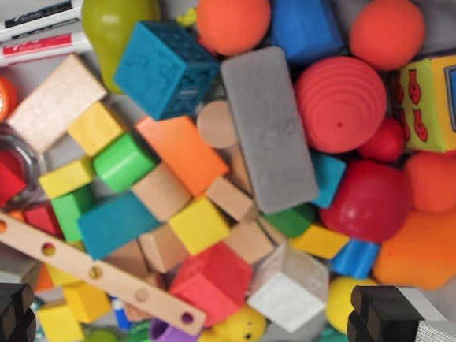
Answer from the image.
Q1. Find a white block. Give the pixel, then the depth in inches.
A1. 289,287, 15 in

Q2. Teleop here, how wide is the teal textured cube so I can set the jaws? Answer in inches. Roughly is fine. Leave out the unit.
A2. 3

Q3. Give a pixel on a long grey block, and its distance along the optical axis in inches.
A3. 268,128, 13 in

